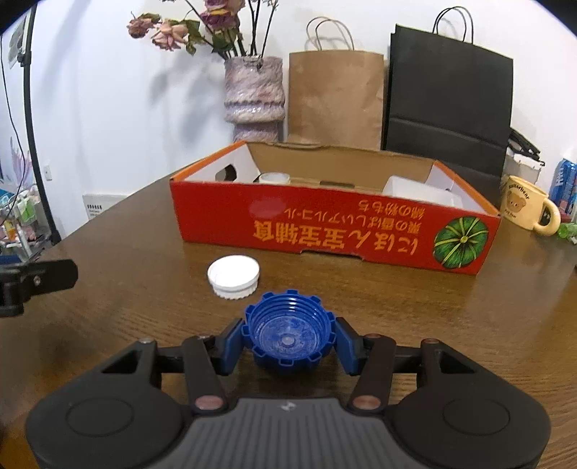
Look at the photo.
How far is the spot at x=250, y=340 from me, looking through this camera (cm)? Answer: 12.4 cm
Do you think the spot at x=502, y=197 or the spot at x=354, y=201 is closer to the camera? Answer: the spot at x=354, y=201
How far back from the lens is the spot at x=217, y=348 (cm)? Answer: 10.0 cm
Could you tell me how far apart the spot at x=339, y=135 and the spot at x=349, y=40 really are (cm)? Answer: 23.8 cm
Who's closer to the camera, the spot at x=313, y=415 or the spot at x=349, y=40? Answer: the spot at x=313, y=415
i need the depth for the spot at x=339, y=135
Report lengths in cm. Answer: 48.8 cm
